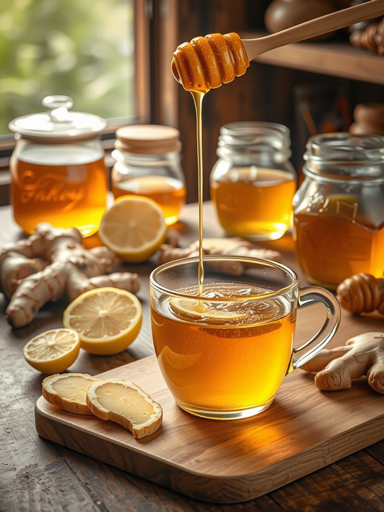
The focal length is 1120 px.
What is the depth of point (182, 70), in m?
0.717
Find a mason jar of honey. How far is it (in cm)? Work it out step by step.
Pixel: (58, 168)
Opposite edges: (55, 96), (60, 227)
Size in the image = √((60 - 55)² + (227 - 96)²) = 131 px
True size ≈ 11.9 cm
Distance from the camera = focal length × true size / size in the image = 1120 × 11.9 / 131 = 101.7 cm
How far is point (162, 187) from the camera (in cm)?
105.0
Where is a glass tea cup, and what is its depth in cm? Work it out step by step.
Pixel: (231, 332)
Opposite edges: (156, 354), (337, 302)
Size in the image = √((337 - 156)² + (354 - 302)²) = 188 px
True size ≈ 11.9 cm
Distance from the camera = focal length × true size / size in the image = 1120 × 11.9 / 188 = 70.9 cm
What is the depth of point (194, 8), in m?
1.304
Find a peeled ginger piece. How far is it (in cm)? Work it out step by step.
Pixel: (124, 405)
Opposite edges: (88, 387), (160, 424)
Size in the image = √((160 - 88)² + (424 - 387)²) = 81 px
True size ≈ 5.1 cm
Distance from the camera = focal length × true size / size in the image = 1120 × 5.1 / 81 = 70.5 cm
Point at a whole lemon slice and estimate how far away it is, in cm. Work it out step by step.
Pixel: (104, 320)
Opposite edges: (62, 320), (141, 319)
Size in the image = √((141 - 62)² + (320 - 319)²) = 79 px
True size ≈ 5.8 cm
Distance from the camera = focal length × true size / size in the image = 1120 × 5.8 / 79 = 82.2 cm
